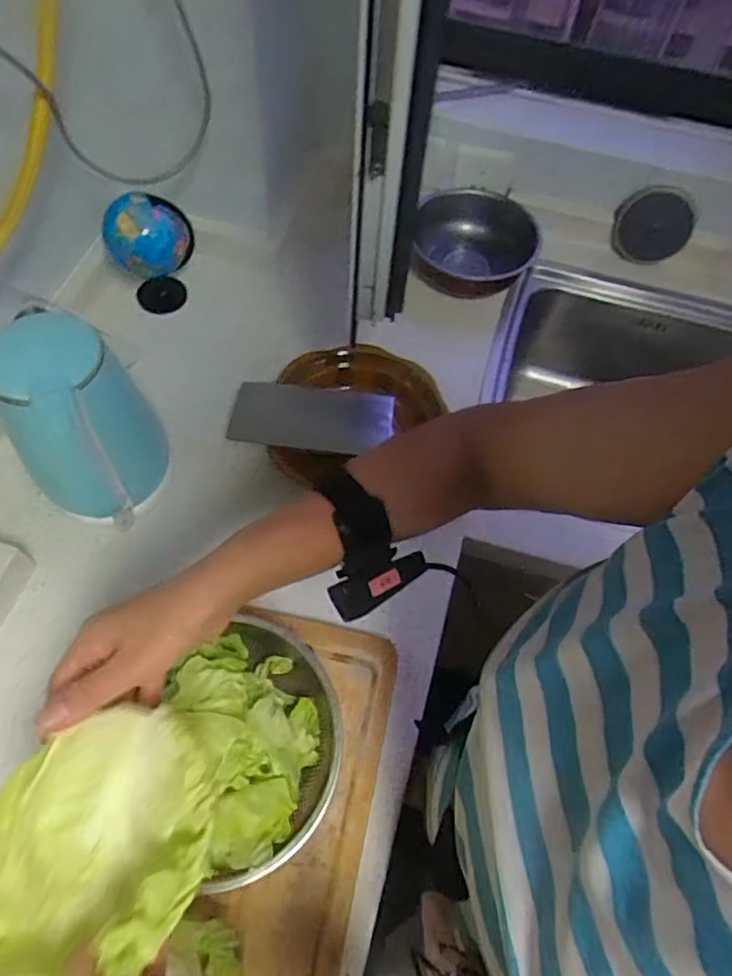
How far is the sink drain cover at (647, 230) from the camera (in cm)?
92.9
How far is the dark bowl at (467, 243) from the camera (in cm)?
92.9
